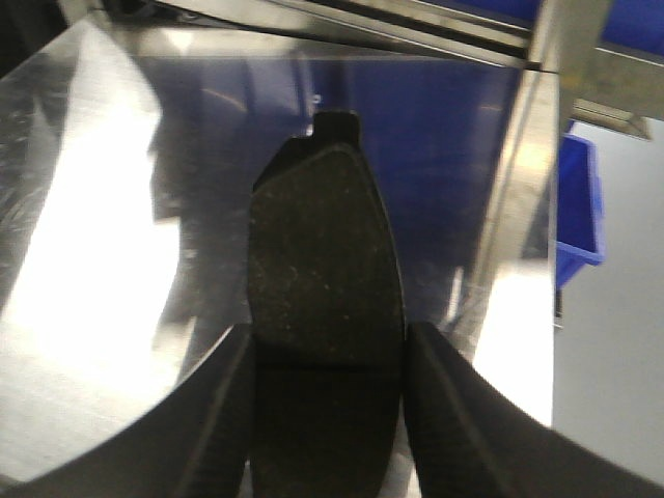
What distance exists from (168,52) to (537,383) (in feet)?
1.766

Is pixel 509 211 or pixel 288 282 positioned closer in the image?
pixel 288 282

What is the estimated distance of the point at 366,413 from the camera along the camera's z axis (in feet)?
0.385

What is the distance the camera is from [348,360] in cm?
11.5

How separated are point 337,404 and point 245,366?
2.5 cm

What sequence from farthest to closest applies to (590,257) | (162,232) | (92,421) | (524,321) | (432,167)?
(590,257), (432,167), (162,232), (524,321), (92,421)

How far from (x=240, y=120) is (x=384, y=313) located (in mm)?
449

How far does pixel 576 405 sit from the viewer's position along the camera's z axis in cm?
110.6

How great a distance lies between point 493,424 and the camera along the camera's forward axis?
74mm

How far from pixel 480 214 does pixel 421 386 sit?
0.359 meters

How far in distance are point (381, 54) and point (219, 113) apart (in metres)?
0.213

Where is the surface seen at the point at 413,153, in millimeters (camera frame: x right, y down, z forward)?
(79, -76, 493)

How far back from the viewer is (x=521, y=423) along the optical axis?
75 mm

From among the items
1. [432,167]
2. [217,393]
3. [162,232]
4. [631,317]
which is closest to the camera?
[217,393]

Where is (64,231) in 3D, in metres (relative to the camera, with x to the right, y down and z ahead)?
(-0.213, 0.000, 0.413)

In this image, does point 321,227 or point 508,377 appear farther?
point 508,377

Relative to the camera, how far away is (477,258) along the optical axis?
0.405 m

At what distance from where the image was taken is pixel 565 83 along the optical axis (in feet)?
1.934

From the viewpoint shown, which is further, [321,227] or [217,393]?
[321,227]

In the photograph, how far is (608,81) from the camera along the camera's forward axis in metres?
0.603

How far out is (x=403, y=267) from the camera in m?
0.393

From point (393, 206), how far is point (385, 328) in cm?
33.6

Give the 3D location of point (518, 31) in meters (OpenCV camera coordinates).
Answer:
(0.218, -0.235, 0.605)
